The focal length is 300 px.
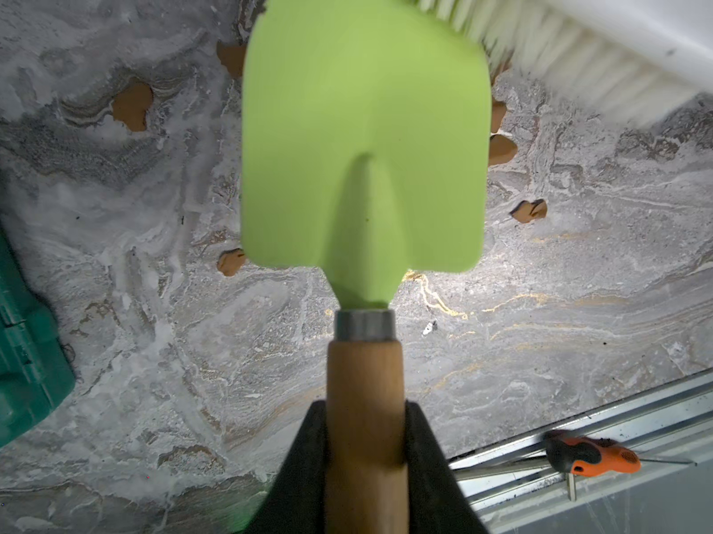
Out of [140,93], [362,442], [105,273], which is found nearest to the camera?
[362,442]

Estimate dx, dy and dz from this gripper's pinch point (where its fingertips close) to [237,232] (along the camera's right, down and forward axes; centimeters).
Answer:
(-8.8, -7.0, 11.8)

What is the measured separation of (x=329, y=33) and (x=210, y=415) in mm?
264

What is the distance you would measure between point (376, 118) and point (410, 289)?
155 mm

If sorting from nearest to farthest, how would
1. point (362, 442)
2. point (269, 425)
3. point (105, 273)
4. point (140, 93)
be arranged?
point (362, 442)
point (140, 93)
point (105, 273)
point (269, 425)

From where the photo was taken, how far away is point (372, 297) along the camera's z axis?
8.8cm

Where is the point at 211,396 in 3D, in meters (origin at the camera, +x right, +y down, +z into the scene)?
(-0.114, 0.095, 0.247)

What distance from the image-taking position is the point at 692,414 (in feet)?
0.888

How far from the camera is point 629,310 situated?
242 millimetres

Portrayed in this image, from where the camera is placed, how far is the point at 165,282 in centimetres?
22.3

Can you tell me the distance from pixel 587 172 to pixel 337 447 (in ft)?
0.815

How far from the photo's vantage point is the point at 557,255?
0.228m

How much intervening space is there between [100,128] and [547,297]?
338 mm

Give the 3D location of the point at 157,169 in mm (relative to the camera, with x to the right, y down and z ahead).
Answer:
(-132, -62, 203)

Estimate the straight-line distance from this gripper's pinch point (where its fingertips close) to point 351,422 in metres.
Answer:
0.024

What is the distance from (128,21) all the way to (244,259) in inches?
5.96

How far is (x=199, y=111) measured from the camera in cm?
19.5

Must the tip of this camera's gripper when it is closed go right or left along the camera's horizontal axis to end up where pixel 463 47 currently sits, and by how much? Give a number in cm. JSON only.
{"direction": "right", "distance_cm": 2.8}

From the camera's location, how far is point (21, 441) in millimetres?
251

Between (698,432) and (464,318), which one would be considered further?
(698,432)

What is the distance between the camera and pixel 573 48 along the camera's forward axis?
0.068 meters

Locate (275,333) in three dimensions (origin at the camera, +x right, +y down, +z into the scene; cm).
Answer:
(-6.1, 4.7, 23.6)

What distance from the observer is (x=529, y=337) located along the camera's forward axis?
0.803ft

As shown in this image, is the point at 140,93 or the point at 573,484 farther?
the point at 573,484

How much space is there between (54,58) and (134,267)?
5.00 inches

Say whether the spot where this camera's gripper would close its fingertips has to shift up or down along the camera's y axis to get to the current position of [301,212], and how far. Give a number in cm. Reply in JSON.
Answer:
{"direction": "up", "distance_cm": 6.2}
